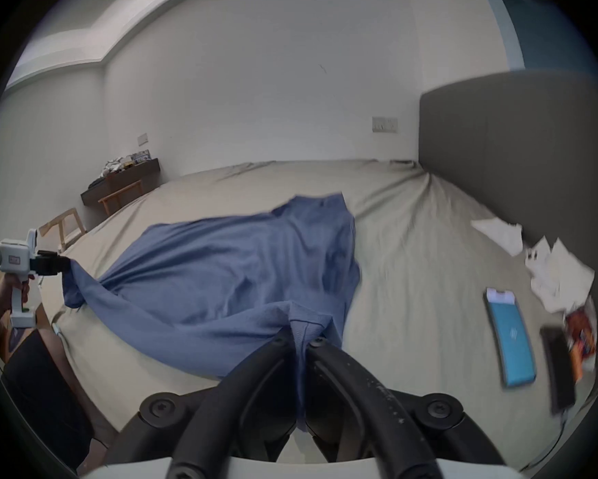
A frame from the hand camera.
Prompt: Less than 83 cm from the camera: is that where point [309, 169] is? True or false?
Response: False

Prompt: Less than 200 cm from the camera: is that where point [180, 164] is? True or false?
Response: True

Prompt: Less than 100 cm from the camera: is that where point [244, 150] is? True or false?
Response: False

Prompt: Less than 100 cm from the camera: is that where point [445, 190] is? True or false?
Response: True

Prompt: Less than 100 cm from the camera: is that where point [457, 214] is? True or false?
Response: True

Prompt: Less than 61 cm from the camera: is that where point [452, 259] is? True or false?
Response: True

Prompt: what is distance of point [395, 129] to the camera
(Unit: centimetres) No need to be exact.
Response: Around 108 cm

